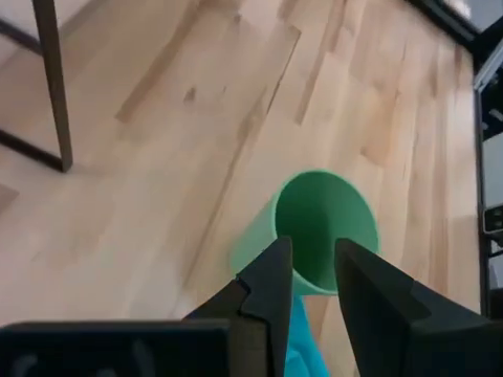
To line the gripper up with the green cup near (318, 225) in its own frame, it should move 17 mm right and 66 mm down.
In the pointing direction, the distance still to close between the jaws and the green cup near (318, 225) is 157 mm.
